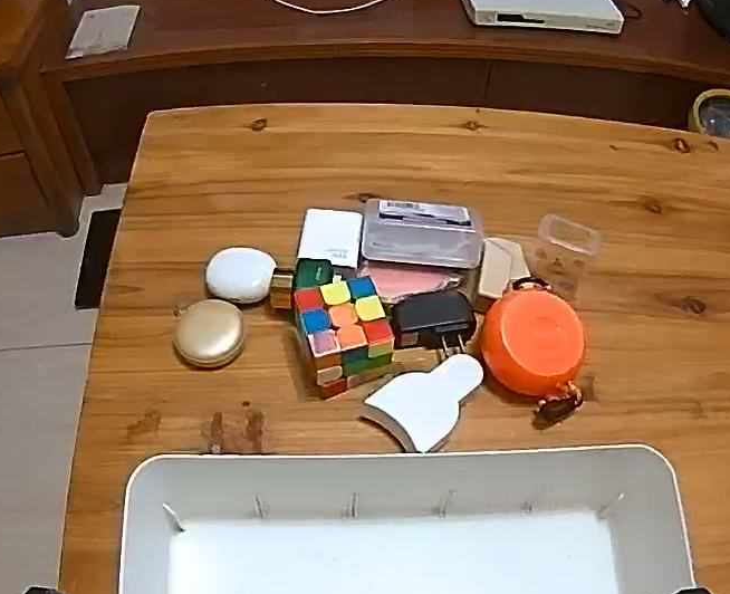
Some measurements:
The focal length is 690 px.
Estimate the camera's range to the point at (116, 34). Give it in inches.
~49.1in.
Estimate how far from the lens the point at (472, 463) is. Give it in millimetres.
~378mm.
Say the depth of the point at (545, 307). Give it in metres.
~0.473m.
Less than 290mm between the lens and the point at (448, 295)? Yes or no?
No.
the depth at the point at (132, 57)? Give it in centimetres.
~119.8cm.
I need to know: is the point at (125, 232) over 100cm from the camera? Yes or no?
No.
